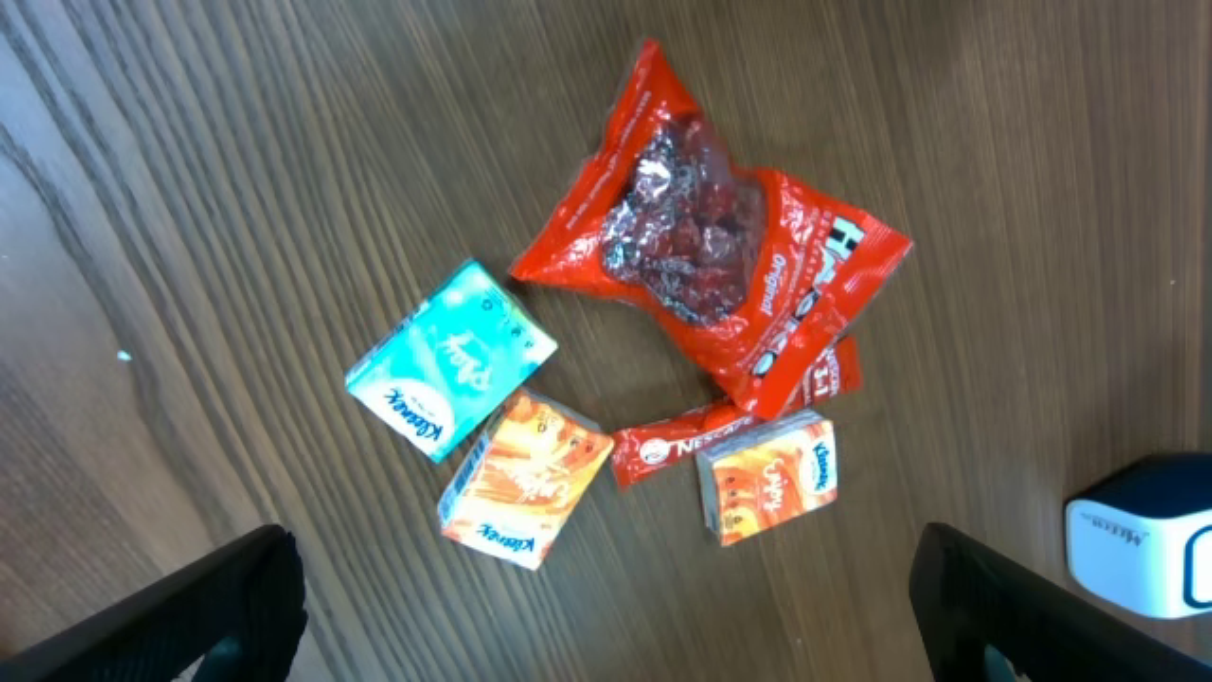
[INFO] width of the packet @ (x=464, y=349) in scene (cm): 5.1
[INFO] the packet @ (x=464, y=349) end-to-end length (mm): 71
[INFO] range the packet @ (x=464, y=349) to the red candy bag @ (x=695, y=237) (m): 0.109
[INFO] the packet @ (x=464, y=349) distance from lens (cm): 25.3
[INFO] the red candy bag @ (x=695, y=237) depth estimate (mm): 267
